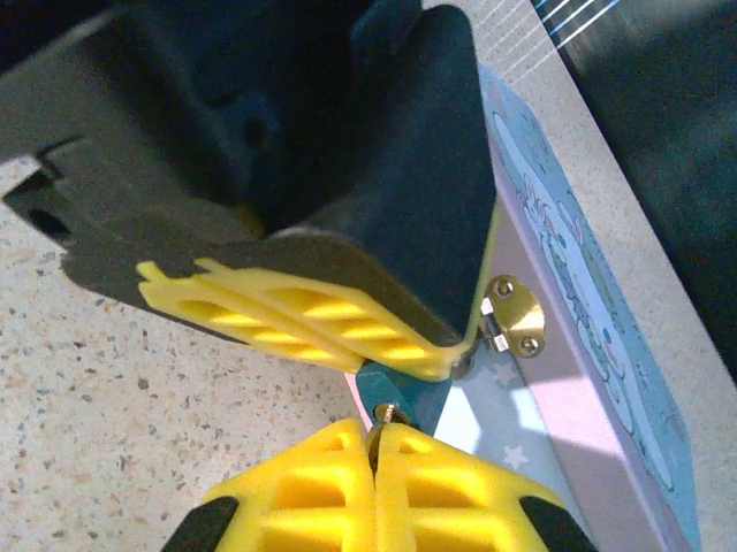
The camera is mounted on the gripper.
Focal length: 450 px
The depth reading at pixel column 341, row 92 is 2.2 in.
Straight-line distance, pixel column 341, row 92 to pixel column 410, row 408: 2.5 in.
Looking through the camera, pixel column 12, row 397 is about 5.0 in away.
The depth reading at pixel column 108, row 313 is 5.9 in.
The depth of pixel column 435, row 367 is 3.4 in.
